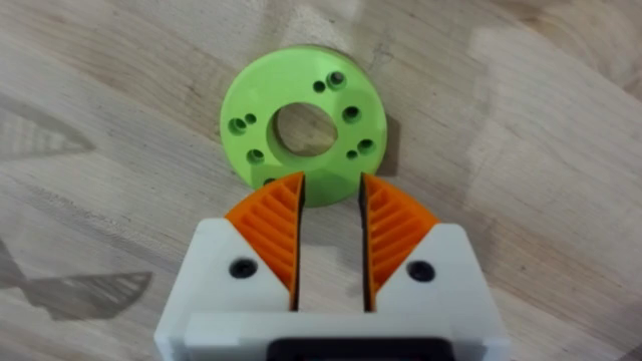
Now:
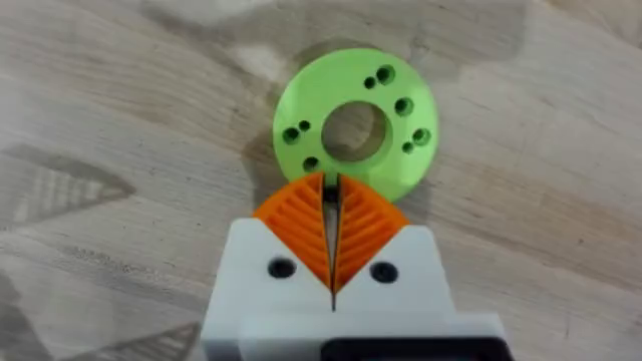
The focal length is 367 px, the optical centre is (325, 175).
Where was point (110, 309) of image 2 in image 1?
[73, 246]
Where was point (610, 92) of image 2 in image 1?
[583, 131]
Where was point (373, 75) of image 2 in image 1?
[323, 80]
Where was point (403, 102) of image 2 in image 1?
[354, 110]
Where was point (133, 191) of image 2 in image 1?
[93, 148]
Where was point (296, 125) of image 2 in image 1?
[242, 117]
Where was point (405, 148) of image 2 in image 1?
[349, 155]
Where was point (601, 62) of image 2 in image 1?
[580, 98]
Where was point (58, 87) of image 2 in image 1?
[22, 40]
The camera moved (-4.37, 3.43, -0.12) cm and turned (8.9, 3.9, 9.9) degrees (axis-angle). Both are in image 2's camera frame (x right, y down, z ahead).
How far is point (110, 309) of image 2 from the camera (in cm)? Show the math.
Match in image 1: (73, 246)
Lens distortion: small
With the camera's turn undone = (73, 246) rotated by (-8.9, -3.9, -9.9) degrees = (42, 363)
Disparity in x = 42 - 110 = -68 px
Pixels from centre = 42 - 325 = -283 px
Depth = (focal length × move right - pixels from centre × move ahead) / disparity = (367 × (-4.37) - (-283) × (-0.12)) / (-68) = (-1603.79 - 33.96) / (-68) = -1637.75 / (-68) = 24.1 cm
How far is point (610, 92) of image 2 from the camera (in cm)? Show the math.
Match in image 1: (583, 131)
Lens distortion: small
With the camera's turn undone = (583, 131) rotated by (-8.9, -3.9, -9.9) degrees = (538, 150)
Disparity in x = 538 - 610 = -72 px
Pixels from centre = 538 - 325 = 213 px
Depth = (focal length × move right - pixels from centre × move ahead) / disparity = (367 × (-4.37) - 213 × (-0.12)) / (-72) = (-1603.79 - (-25.56)) / (-72) = -1578.23 / (-72) = 21.9 cm
